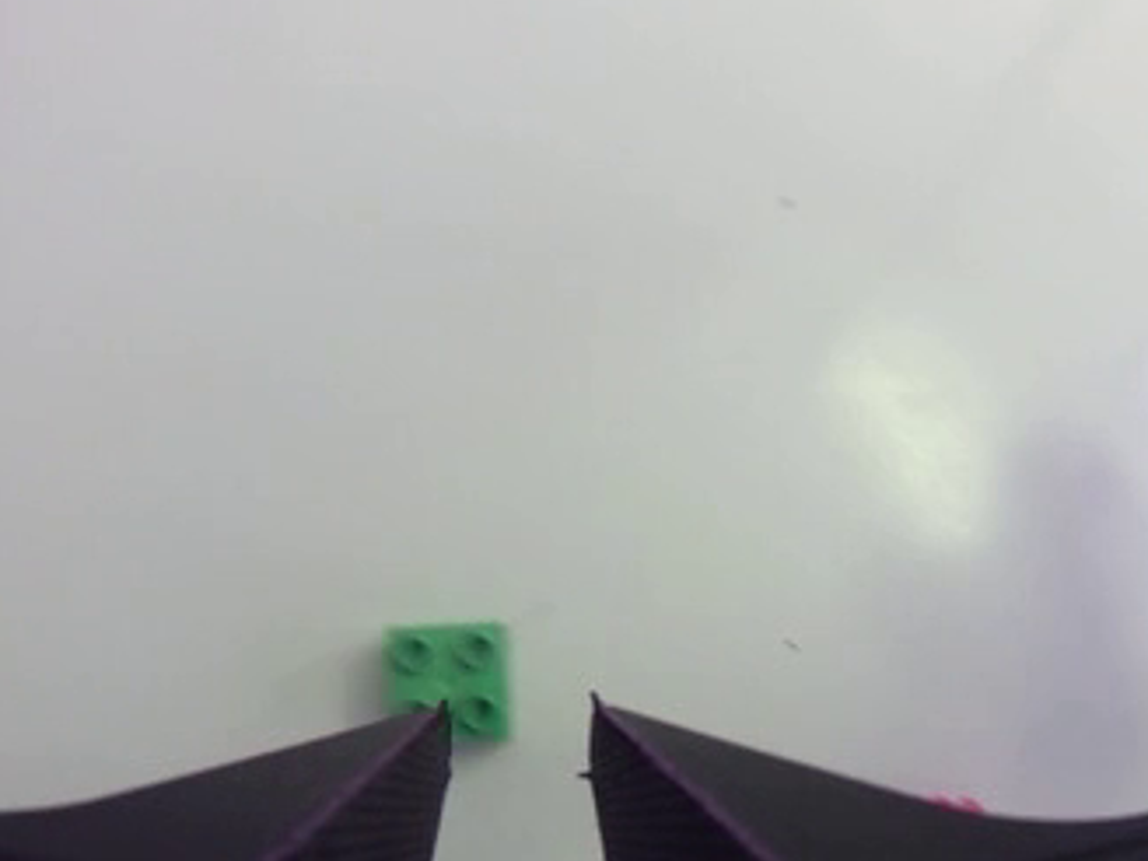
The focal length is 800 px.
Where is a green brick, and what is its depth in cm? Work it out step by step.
Location: (446, 659)
Edge pixels: (386, 682), (505, 682)
Size in pixels = 505 - 386 = 119 px
Actual size ≈ 3.1 cm
Distance = focal length × actual size / size in pixels = 800 × 3.1 / 119 = 20.8 cm
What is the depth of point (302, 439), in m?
0.236
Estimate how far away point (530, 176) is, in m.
0.263
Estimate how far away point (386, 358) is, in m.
0.243
